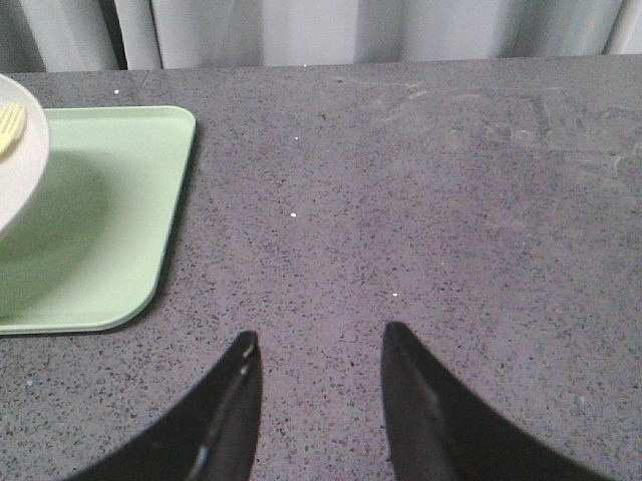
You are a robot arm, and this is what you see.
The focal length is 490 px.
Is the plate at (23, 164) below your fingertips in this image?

no

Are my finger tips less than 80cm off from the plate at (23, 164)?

yes

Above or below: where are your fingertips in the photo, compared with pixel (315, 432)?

above

